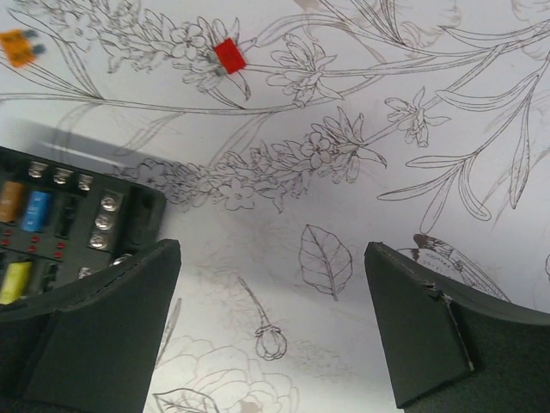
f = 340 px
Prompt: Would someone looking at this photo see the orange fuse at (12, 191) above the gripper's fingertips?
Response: yes

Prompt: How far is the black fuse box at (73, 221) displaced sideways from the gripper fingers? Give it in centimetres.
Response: 9.6 cm to the left

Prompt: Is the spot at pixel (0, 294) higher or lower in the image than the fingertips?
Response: lower

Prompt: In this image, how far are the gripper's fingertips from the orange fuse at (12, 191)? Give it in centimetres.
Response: 12.3 cm

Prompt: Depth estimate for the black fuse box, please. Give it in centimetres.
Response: 16.7 cm

